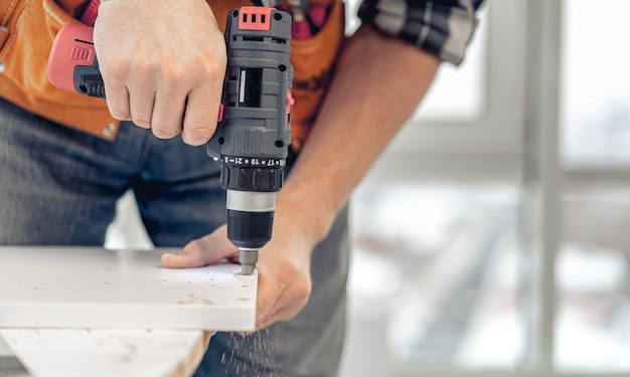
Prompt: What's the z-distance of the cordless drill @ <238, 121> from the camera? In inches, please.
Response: 36.8

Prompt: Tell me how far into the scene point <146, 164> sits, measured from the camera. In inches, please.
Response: 45.1

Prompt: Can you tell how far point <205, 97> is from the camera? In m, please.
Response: 0.910

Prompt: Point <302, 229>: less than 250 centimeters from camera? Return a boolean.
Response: True

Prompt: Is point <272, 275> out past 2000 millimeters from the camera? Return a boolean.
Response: False

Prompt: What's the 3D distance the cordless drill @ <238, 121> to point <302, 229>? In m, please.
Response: 0.205

